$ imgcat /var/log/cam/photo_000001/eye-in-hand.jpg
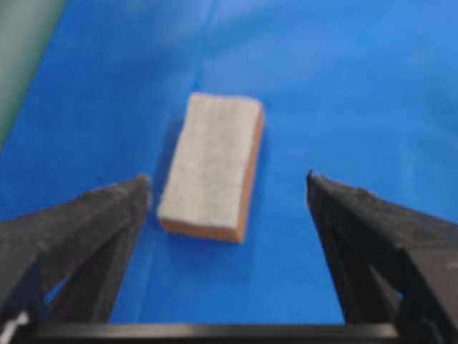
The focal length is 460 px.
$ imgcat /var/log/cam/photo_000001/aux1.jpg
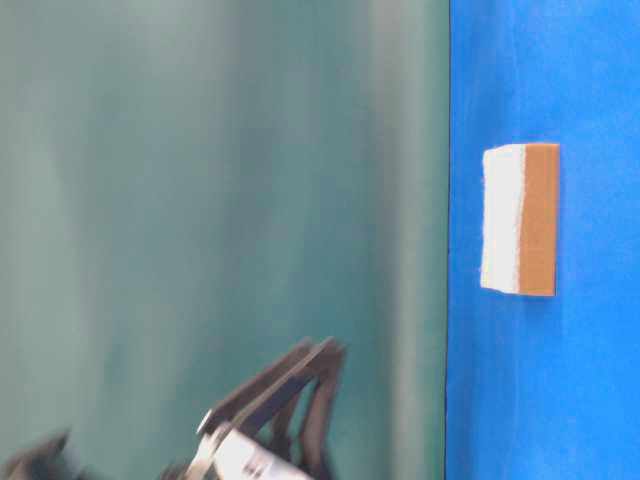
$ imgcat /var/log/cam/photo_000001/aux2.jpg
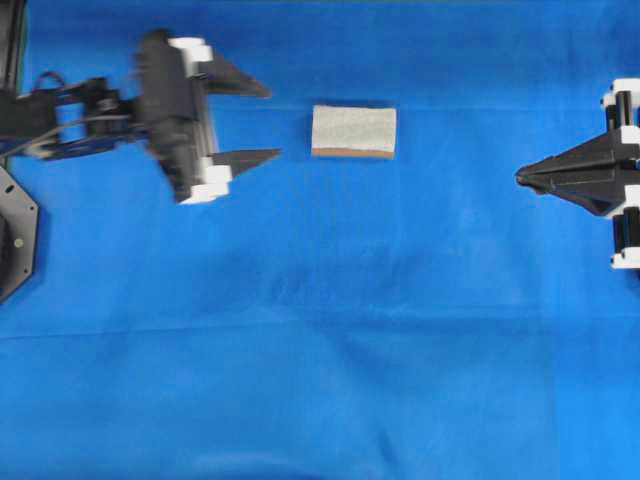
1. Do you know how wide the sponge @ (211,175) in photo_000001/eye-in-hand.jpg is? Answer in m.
0.061
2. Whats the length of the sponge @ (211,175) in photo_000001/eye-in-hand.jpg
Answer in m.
0.108
